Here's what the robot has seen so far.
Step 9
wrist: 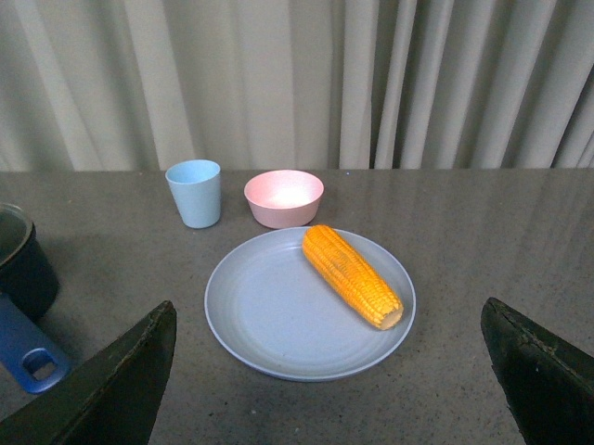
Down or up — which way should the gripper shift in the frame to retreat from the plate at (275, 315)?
Up
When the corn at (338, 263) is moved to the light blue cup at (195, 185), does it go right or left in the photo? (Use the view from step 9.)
Left
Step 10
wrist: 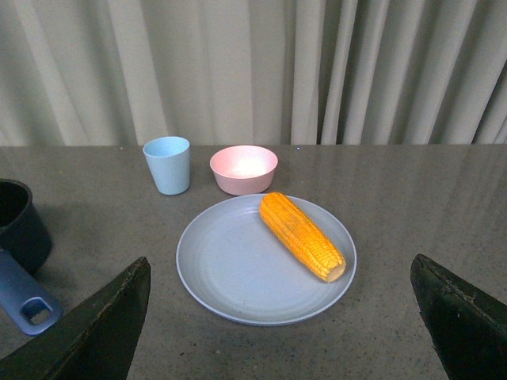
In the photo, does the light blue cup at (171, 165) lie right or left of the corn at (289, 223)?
Left
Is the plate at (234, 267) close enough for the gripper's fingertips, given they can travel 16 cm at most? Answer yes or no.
No
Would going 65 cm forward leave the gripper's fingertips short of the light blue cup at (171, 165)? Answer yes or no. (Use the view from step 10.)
No
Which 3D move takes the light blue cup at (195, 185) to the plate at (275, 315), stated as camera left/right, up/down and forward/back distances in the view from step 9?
Right by 11.6 cm, down by 15.3 cm, back by 10.2 cm
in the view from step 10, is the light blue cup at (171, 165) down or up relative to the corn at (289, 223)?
Up
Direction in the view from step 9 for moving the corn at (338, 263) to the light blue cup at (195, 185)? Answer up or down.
Up
